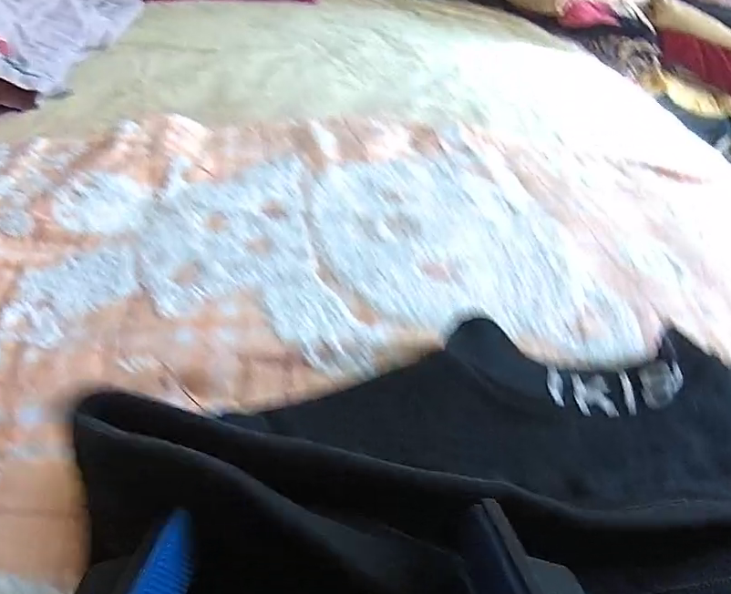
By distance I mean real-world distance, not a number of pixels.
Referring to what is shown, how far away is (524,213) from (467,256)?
93 millimetres

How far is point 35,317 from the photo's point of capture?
0.853 feet

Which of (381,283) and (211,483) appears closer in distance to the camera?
(211,483)

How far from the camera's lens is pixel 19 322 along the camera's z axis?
0.256 meters

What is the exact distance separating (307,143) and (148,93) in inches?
9.68

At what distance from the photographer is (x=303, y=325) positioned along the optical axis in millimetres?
275

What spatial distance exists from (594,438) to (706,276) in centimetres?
26.1

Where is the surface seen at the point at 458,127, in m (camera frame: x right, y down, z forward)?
(0.095, -0.174, 0.551)

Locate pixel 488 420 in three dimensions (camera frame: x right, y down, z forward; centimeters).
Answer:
(5.0, 4.9, 22.1)

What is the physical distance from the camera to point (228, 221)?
13.67 inches

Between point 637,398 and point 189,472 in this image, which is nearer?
point 189,472

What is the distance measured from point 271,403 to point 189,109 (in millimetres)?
407

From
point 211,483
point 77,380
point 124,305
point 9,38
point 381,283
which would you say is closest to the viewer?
point 211,483

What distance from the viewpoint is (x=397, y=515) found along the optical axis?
0.148 m

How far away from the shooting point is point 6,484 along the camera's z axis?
175mm

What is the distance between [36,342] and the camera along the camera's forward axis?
24.5 cm

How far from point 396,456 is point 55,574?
131 millimetres

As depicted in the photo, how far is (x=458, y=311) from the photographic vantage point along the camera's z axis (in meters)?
0.305

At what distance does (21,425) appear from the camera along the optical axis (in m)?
0.197

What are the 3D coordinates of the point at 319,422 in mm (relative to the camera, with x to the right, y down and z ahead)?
(-17, 47, 207)

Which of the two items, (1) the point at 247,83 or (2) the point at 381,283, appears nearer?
(2) the point at 381,283

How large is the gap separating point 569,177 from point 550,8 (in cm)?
120.1

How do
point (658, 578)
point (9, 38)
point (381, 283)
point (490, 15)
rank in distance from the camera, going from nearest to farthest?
point (658, 578) → point (381, 283) → point (9, 38) → point (490, 15)
